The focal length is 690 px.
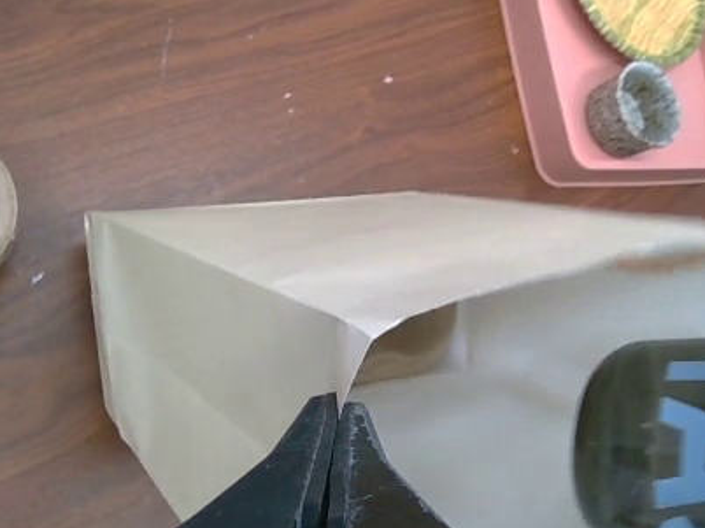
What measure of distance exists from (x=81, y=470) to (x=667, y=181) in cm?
54.0

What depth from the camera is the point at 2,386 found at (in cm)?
36.5

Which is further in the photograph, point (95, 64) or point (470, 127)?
point (470, 127)

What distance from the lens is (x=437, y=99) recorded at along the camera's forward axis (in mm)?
525

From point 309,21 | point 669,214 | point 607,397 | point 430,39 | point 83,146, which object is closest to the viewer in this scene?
point 607,397

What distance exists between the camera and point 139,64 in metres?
0.427

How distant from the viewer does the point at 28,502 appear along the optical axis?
36.1 centimetres

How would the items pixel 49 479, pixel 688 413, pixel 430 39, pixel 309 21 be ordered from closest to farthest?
1. pixel 688 413
2. pixel 49 479
3. pixel 309 21
4. pixel 430 39

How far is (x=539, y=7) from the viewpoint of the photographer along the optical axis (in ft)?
1.771

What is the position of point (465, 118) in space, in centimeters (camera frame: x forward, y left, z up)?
(53.4, -8.8, 11.2)

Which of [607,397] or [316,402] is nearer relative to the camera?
[316,402]

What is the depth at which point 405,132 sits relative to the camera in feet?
1.664

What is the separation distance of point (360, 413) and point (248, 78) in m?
0.368

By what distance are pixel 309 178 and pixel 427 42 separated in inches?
6.05

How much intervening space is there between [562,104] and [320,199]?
8.40 inches

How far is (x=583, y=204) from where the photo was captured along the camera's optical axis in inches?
22.72

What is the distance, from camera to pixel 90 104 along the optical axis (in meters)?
0.410

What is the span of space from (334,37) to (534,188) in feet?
0.650

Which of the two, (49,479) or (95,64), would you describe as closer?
(49,479)

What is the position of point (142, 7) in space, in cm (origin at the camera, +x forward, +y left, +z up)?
(43.5, 12.9, 15.8)

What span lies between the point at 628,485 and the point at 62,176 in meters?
0.340

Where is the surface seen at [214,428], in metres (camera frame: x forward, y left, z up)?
(0.214, 0.043, -0.052)

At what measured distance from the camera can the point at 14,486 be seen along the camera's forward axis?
1.180 ft
